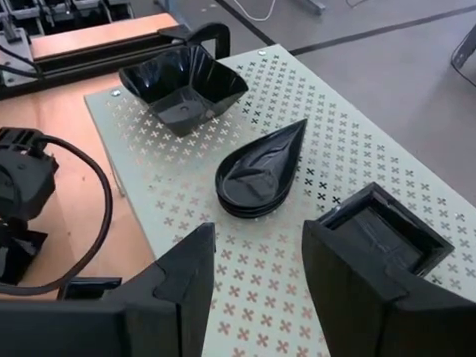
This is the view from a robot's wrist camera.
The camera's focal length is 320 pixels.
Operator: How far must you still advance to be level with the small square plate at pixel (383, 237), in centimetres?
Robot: 8.2 centimetres
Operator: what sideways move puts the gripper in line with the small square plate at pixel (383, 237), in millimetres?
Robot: right by 90 millimetres
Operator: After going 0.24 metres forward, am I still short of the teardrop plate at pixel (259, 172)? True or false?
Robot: false
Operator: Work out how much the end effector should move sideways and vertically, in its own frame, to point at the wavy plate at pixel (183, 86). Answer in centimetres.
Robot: left by 5.2 centimetres / up by 3.0 centimetres
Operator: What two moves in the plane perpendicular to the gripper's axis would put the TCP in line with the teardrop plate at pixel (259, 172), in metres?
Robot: right by 0.014 metres / down by 0.021 metres
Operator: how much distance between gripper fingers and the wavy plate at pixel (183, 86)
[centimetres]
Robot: 24.2 centimetres
